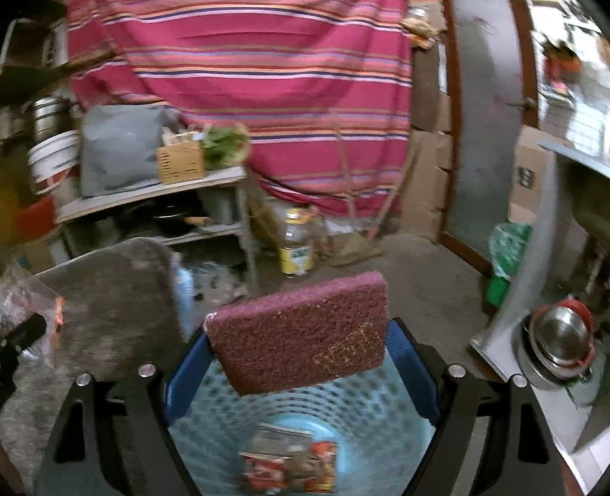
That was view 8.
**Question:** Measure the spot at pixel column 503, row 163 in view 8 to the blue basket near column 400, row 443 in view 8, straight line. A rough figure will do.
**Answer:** 130 cm

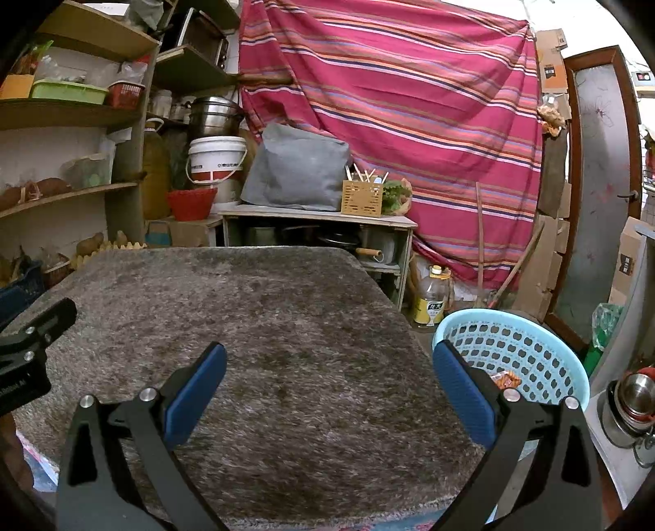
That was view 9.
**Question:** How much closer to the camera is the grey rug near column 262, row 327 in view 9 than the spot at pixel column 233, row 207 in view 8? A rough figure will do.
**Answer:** 53 cm

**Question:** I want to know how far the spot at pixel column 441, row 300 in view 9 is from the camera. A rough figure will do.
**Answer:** 115 cm

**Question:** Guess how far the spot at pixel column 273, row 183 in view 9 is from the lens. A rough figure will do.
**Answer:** 103 cm

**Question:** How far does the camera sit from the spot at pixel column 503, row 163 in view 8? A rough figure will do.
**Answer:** 89 cm

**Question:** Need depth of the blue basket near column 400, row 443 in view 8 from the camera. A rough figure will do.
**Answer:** 17 cm

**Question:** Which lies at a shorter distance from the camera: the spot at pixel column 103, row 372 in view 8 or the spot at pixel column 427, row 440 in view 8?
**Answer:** The spot at pixel column 427, row 440 in view 8

